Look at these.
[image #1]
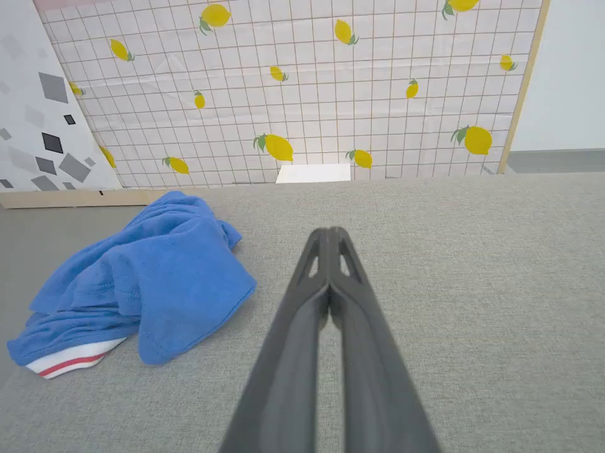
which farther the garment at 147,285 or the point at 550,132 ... the point at 550,132
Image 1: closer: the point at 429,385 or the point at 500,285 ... the point at 429,385
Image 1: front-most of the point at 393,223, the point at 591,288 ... the point at 591,288
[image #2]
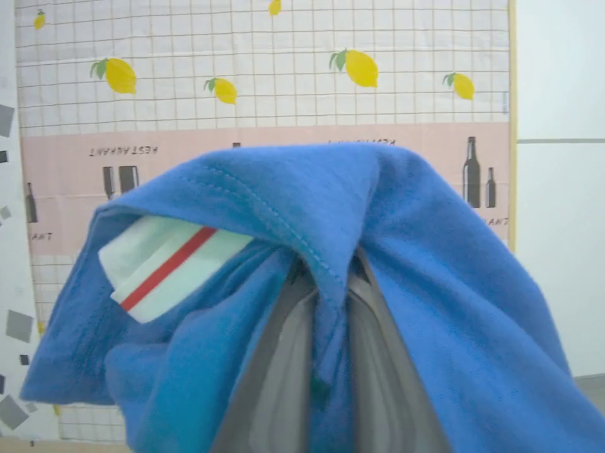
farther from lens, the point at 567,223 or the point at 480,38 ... the point at 567,223
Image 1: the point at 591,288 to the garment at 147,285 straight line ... 36.0 cm
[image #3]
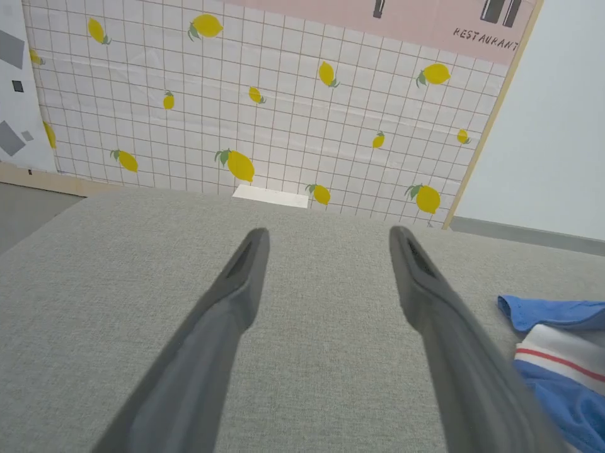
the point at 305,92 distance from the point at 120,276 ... 65.5 cm
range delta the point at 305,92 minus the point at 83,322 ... 54.3 cm
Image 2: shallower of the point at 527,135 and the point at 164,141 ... the point at 164,141
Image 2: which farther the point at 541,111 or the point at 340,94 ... the point at 541,111
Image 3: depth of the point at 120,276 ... 28.6 cm
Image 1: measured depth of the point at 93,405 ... 23.6 cm
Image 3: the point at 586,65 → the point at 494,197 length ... 47.4 cm
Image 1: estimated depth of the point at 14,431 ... 22.4 cm
